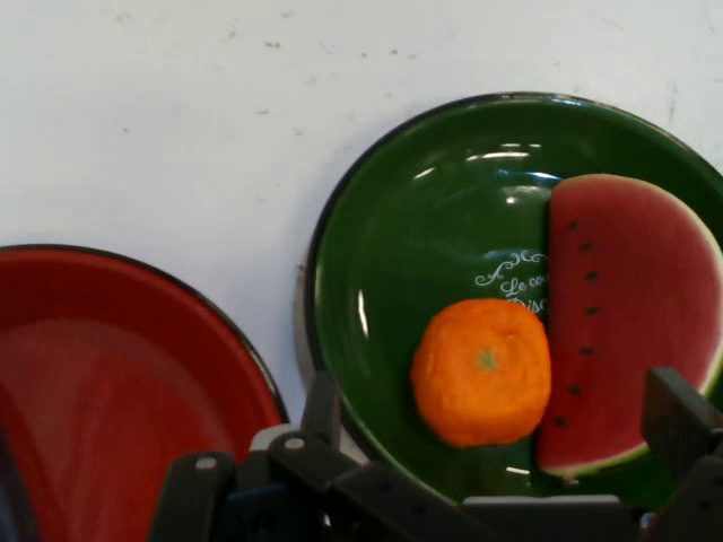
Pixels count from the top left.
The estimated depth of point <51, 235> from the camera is 0.356 m.
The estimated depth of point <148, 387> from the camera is 0.321 m.
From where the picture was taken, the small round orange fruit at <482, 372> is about 0.283 m away.
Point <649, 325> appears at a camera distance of 0.299 m.
